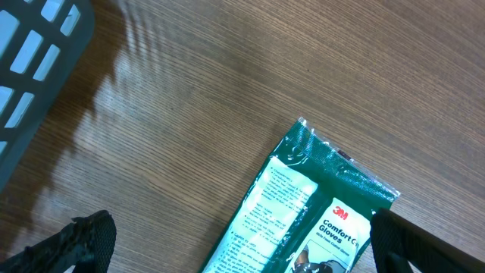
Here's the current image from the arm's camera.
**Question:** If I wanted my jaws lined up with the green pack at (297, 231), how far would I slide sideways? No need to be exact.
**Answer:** Roughly 5 centimeters right for the green pack.

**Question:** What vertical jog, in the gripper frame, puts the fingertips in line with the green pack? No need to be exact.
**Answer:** About 11 centimeters down.

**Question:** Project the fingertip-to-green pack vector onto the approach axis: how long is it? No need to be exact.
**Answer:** 10 centimeters forward.

